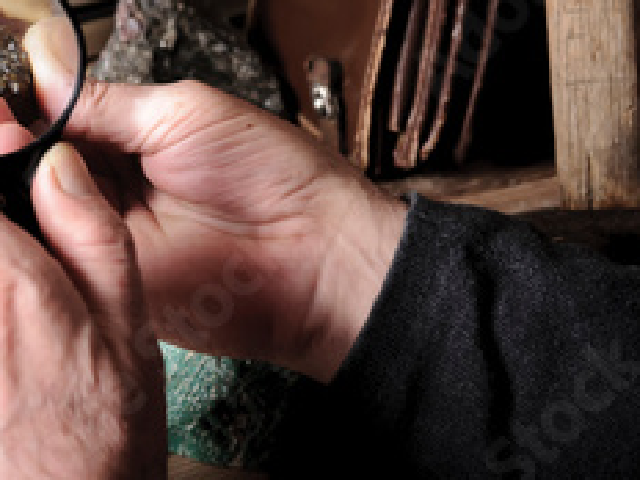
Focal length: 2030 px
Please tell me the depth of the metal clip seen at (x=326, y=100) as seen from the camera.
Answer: The depth is 110 cm.
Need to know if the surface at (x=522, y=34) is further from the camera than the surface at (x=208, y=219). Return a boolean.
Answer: true
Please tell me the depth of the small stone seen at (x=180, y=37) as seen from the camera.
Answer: 111 cm.
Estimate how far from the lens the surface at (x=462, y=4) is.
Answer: Close to 102 cm.
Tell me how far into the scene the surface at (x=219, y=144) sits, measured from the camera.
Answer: About 86 cm from the camera.
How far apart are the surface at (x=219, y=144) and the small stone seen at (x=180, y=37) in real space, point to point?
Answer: My estimate is 25 cm.
